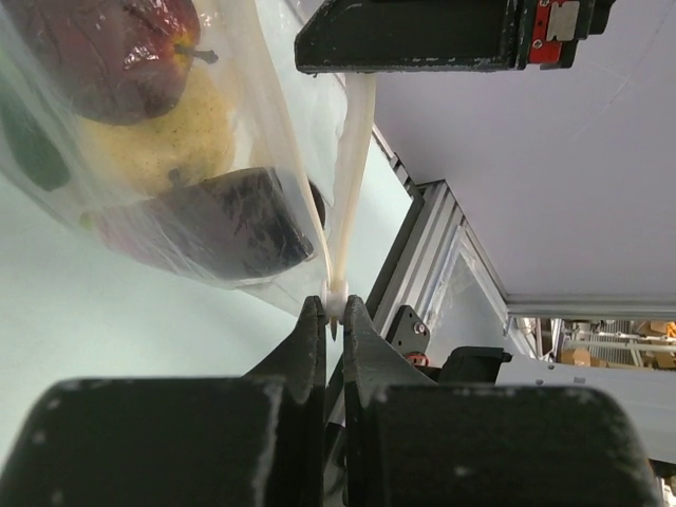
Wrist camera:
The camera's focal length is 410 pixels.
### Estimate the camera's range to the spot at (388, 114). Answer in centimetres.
About 55.5 centimetres from the camera.

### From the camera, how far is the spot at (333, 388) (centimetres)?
Approximately 7.7 centimetres.

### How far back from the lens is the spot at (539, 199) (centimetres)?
About 57.0 centimetres from the camera.

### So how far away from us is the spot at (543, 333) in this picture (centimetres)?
Around 87.9 centimetres.

